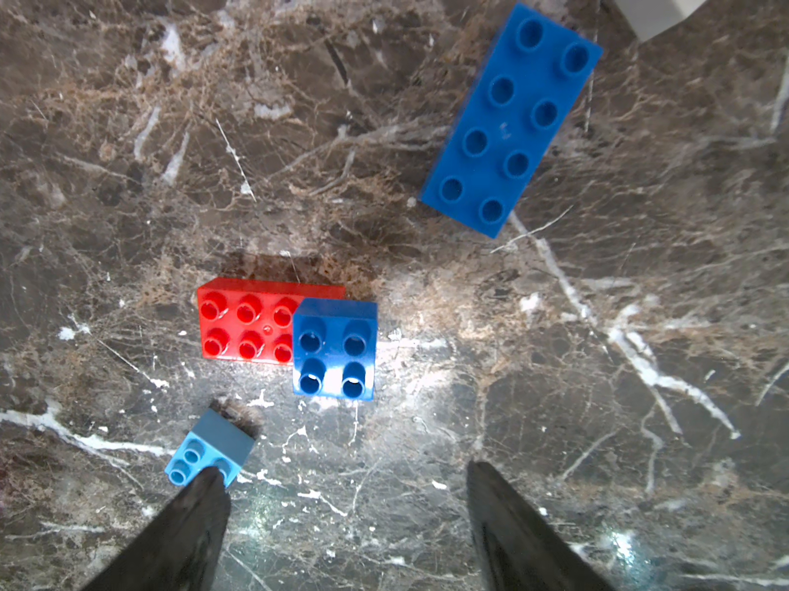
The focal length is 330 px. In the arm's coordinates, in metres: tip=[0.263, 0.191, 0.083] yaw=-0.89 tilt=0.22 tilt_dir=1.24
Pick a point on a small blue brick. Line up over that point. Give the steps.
Small blue brick: at (543, 60)
Going straight down, the gripper lands at: (366, 359)
Error right in the image ≈ 0.057 m
Error up in the image ≈ 0.115 m
Image right, in the arm's axes = (cos(yaw), sin(yaw)) = (cos(-0.89), sin(-0.89)) = (0.629, -0.777)
Image up, in the arm's axes = (-sin(yaw), cos(yaw)) = (0.777, 0.629)
Move = error right * image right + error up * image up = 0.057 * (0.629, -0.777) + 0.115 * (0.777, 0.629) = (0.125, 0.028) m
Goal = tip + move = (0.263, 0.191) + (0.125, 0.028) = (0.388, 0.219) m
Length of the move = sqrt(0.125^2 + 0.028^2) = 0.128 m
Lined up before the move (within 0.02 m)? 0.128 >= 0.02, so no
